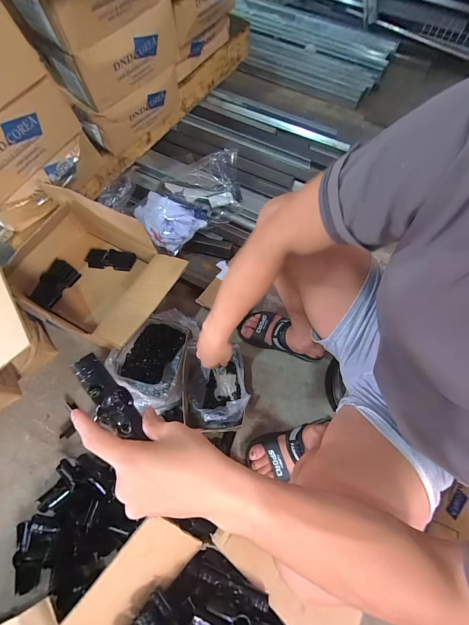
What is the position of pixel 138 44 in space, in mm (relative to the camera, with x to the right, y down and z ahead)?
(-236, -659, 677)

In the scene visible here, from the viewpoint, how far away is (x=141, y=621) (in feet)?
1.43

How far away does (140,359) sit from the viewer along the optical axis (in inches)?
29.38

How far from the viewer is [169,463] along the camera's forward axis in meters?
0.25

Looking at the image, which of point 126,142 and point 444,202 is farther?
point 126,142

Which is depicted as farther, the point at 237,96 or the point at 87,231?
the point at 237,96

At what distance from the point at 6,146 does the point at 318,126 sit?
3.318ft

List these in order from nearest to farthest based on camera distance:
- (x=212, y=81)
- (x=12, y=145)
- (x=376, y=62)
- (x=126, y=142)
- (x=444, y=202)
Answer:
(x=444, y=202) → (x=12, y=145) → (x=126, y=142) → (x=212, y=81) → (x=376, y=62)

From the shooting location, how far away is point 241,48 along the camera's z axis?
1118mm

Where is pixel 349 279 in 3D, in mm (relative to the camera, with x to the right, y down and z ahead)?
(205, -60, 493)

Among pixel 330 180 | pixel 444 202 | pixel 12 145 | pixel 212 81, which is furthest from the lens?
pixel 212 81

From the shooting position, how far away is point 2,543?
0.63 metres

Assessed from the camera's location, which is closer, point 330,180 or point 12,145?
point 330,180

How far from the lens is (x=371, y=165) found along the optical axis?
270 millimetres

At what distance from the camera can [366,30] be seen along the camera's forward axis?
1.36 meters

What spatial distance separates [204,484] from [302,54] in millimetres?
1777

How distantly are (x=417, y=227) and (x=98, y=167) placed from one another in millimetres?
888

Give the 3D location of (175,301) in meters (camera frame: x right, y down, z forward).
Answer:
(-0.181, -0.032, 0.840)

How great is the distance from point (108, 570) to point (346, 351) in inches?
22.13

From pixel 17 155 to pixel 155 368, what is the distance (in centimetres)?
58.3

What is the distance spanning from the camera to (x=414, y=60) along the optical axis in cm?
134.7

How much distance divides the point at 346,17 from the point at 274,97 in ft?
2.13

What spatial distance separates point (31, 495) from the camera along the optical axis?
25.81 inches
